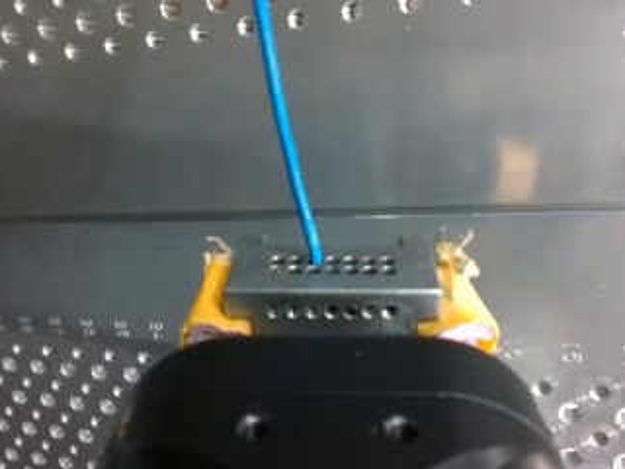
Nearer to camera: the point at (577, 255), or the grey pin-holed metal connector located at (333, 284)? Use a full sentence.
Out of the point at (577, 255) and the grey pin-holed metal connector located at (333, 284), closest to the camera is the grey pin-holed metal connector located at (333, 284).
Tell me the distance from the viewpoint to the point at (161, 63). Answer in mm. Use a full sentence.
The depth of the point at (161, 63) is 230mm.
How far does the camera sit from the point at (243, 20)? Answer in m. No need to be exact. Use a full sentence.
The depth of the point at (243, 20) is 0.21m.
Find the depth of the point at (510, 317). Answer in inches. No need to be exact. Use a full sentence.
In this image, the depth of the point at (510, 317) is roughly 8in.
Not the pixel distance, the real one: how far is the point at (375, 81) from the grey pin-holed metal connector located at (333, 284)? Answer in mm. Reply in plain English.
Straight-line distance, the point at (375, 81) to the grey pin-holed metal connector located at (333, 284): 104mm.
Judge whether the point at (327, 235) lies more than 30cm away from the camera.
no
